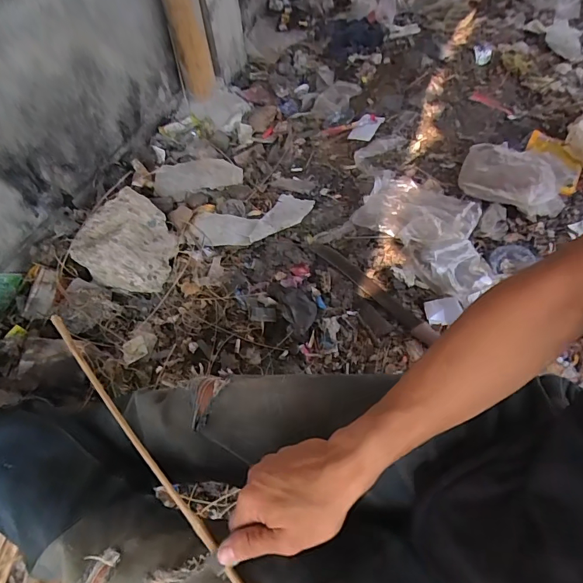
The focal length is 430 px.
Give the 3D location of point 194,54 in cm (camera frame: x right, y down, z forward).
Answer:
(-26.1, -63.5, 114.6)

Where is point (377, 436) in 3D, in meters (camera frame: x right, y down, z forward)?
(0.074, 0.125, 0.369)

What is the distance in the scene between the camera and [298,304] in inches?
34.16

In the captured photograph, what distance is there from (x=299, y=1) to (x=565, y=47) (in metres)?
0.862

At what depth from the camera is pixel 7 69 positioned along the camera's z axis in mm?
802

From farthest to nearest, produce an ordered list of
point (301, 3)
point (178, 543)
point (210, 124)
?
point (301, 3) > point (210, 124) > point (178, 543)

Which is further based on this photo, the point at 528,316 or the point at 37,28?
the point at 37,28

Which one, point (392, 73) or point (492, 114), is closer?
point (492, 114)

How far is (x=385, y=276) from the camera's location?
0.898m

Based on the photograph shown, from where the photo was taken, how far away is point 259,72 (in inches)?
53.06

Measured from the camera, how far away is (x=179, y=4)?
3.418ft

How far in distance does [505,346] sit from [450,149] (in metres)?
0.822

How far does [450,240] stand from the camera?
849 millimetres

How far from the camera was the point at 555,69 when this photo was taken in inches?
47.77

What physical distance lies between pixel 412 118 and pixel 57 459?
1.105 metres

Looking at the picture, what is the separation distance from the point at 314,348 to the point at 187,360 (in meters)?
0.253

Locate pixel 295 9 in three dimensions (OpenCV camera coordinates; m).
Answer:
(0.015, -0.974, 1.477)

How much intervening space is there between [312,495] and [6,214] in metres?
0.867

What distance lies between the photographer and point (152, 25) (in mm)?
1058

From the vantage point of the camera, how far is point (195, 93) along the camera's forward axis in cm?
122.8

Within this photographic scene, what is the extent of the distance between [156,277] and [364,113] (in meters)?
0.723

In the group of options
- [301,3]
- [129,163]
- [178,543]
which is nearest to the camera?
[178,543]

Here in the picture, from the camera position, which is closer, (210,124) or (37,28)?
(37,28)
